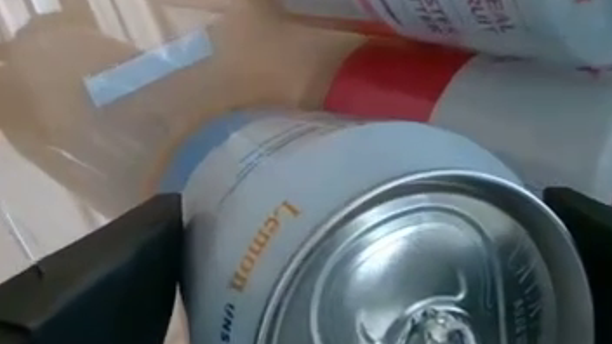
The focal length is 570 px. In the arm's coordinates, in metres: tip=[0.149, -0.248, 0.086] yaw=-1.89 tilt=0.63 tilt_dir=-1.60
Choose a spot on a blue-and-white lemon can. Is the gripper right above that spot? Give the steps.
Blue-and-white lemon can: pixel (400, 285)
Spot straight below the gripper: (358, 227)
Error right in the image ~ -0.013 m (measured parallel to the ground, though from here the point appears right of the landing spot)
Error up in the image ~ 0.002 m
Image right, in the arm's axes = (cos(yaw), sin(yaw)) = (cos(-1.89), sin(-1.89)) = (-0.314, -0.949)
Image up, in the arm's axes = (-sin(yaw), cos(yaw)) = (0.949, -0.314)
Move = error right * image right + error up * image up = -0.013 * (-0.314, -0.949) + 0.002 * (0.949, -0.314) = (0.006, 0.012) m
Goal = tip + move = (0.149, -0.248) + (0.006, 0.012) = (0.155, -0.236) m
Distance to move = sqrt(0.006**2 + 0.012**2) = 0.013 m
Lined up (within 0.02 m)? 0.013 < 0.02, so yes
